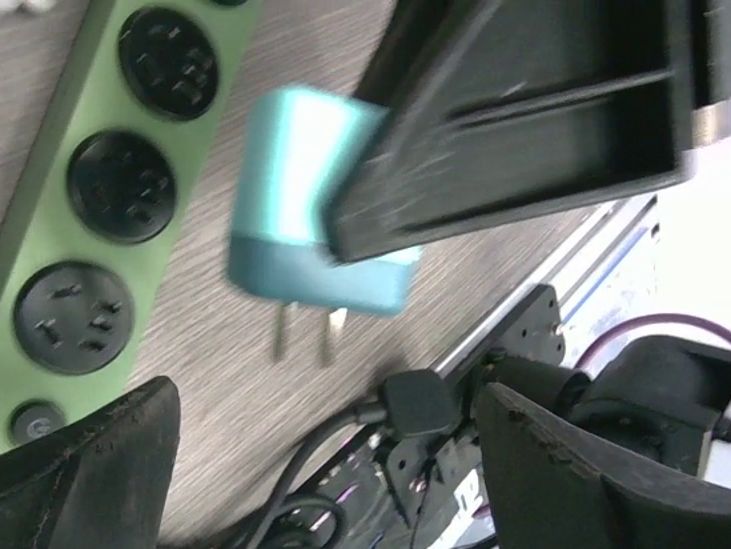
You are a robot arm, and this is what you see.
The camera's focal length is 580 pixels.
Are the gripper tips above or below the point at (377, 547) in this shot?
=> above
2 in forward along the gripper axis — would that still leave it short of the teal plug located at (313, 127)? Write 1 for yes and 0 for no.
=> 0
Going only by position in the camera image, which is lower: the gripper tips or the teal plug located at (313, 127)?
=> the gripper tips
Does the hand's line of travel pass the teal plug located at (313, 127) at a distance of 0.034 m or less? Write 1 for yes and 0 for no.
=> 0
